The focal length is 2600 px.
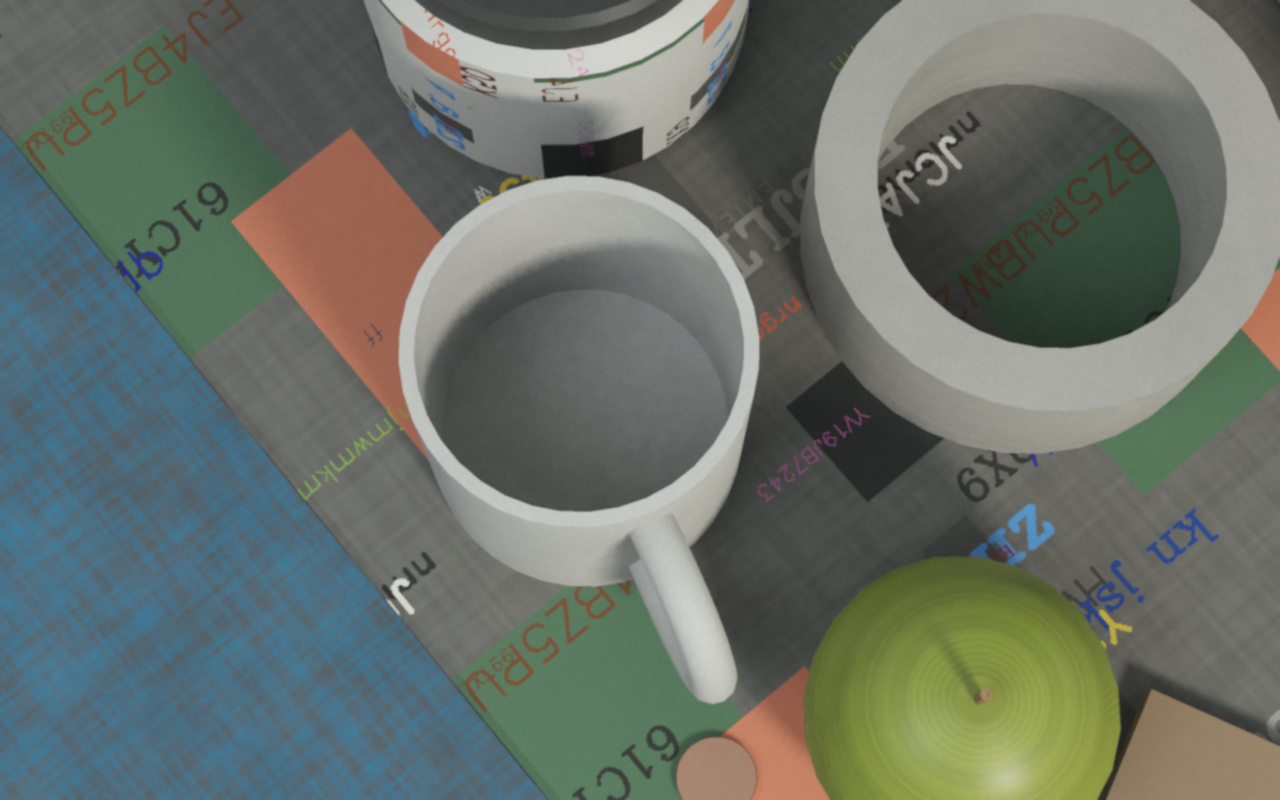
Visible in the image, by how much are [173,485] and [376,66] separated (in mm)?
733

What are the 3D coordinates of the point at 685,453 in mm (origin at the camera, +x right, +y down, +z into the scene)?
(10, 12, 595)

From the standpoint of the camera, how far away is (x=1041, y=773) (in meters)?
0.53

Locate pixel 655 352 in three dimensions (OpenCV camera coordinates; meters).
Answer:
(0.004, -0.011, 0.599)

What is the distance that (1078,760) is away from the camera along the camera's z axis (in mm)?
531

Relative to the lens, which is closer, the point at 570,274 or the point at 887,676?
the point at 887,676

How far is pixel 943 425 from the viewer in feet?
1.93

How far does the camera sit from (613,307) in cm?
60.2

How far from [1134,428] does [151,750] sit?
795 millimetres

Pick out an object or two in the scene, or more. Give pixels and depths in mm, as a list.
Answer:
- mug (588,394): 597 mm

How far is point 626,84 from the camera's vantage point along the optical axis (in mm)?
550

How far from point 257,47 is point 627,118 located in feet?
0.34

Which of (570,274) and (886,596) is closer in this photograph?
(886,596)

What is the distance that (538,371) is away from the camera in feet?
1.96

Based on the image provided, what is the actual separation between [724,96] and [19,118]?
0.548 ft

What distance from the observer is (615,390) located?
59.8 centimetres

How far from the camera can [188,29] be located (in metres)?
0.62

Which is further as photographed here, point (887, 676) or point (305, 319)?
point (305, 319)
